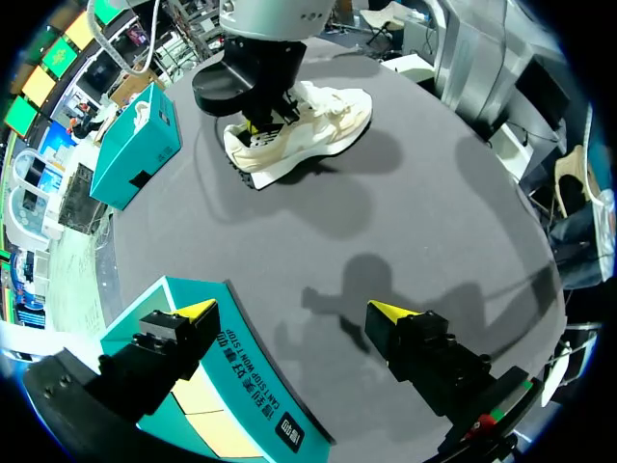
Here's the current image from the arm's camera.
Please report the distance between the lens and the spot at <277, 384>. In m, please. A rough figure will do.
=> Around 0.25 m.
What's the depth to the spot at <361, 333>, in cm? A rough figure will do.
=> 27 cm, roughly.
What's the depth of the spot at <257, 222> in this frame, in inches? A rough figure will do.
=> Somewhere near 14 in.
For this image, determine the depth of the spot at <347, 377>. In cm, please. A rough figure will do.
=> Its depth is about 25 cm.
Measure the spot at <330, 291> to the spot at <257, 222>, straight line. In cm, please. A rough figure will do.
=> They're about 17 cm apart.
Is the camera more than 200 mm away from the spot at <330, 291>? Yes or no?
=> Yes.
